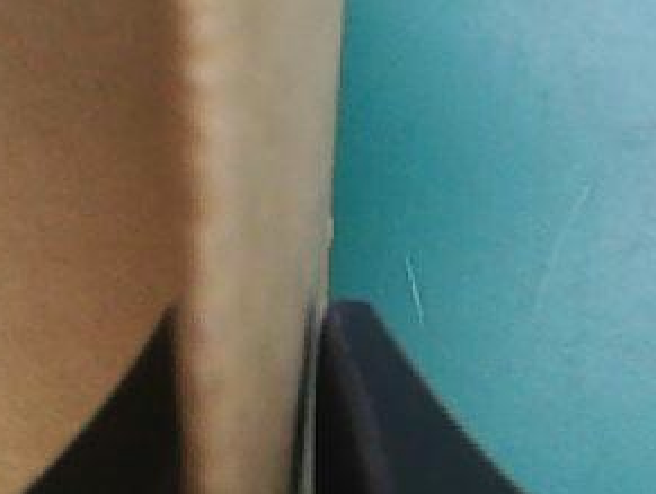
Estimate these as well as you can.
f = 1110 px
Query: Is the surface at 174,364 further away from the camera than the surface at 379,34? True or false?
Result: False.
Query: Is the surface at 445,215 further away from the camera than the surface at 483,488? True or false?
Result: True.
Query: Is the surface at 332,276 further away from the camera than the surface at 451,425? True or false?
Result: True.
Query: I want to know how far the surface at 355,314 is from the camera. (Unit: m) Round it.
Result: 0.12 m.
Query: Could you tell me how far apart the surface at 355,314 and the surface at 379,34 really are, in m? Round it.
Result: roughly 0.09 m
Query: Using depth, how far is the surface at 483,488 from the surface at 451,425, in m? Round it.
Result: roughly 0.01 m
